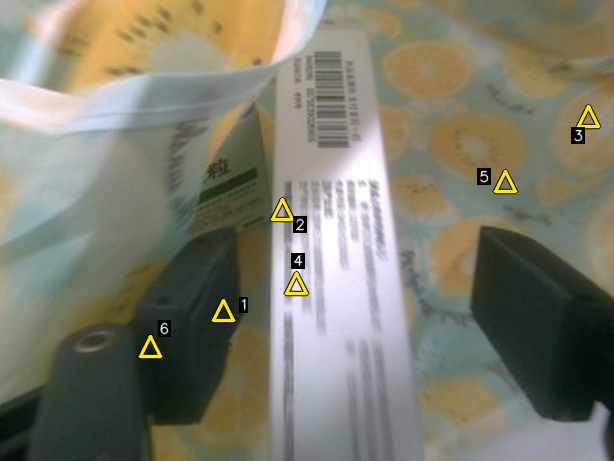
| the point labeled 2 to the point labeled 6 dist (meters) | 0.050 |
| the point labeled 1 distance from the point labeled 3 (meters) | 0.200 |
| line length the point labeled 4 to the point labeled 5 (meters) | 0.142 |
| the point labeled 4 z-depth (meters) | 0.098 |
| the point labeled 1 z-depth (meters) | 0.085 |
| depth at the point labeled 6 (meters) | 0.067 |
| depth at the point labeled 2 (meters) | 0.107 |
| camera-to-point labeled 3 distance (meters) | 0.194 |
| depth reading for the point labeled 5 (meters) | 0.195 |
